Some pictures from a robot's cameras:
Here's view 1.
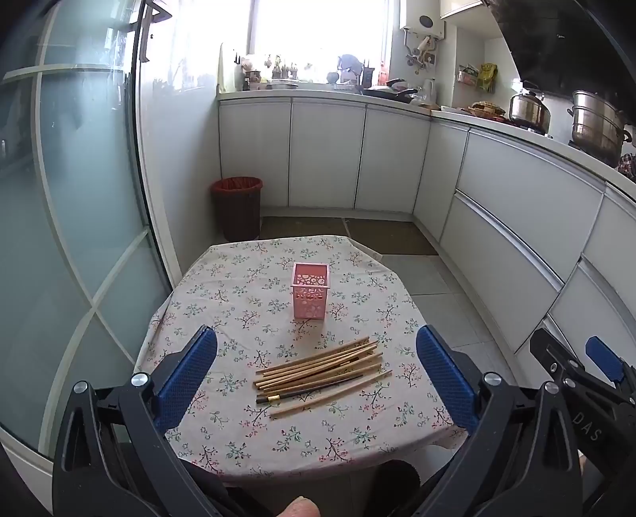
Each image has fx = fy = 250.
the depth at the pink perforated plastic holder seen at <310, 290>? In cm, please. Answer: 48.0
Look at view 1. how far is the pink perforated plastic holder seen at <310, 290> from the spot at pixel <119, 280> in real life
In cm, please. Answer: 38.8
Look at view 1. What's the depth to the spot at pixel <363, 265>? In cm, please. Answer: 70.1
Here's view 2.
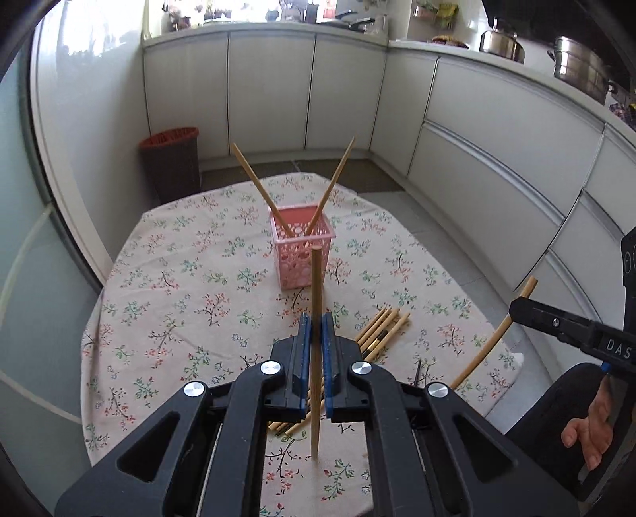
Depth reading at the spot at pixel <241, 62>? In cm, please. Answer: 77.9
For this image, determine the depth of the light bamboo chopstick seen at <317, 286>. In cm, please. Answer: 13.2
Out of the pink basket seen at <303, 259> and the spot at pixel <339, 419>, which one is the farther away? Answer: pink basket seen at <303, 259>
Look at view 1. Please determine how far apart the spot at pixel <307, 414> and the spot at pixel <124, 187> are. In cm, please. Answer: 54.9
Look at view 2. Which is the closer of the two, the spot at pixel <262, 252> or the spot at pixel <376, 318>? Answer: spot at pixel <376, 318>
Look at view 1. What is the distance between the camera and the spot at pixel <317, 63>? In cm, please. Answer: 140.4
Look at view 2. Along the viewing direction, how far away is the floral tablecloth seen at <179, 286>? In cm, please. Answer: 34.1
